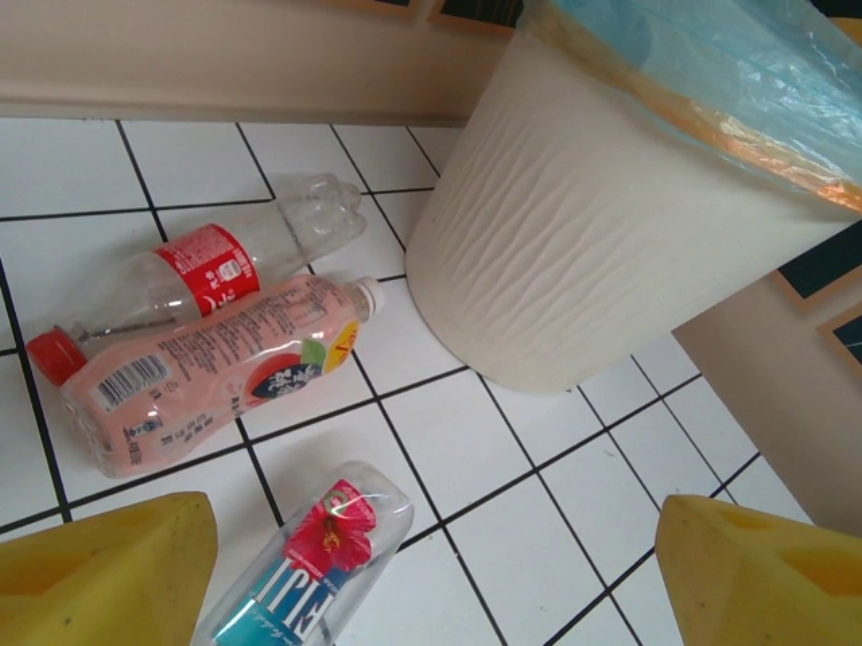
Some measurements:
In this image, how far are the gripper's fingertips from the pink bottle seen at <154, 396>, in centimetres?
22.1
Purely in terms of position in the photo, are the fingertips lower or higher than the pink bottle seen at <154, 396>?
lower
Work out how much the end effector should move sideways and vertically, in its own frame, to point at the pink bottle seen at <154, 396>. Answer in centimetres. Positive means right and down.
-14.0, 7.7
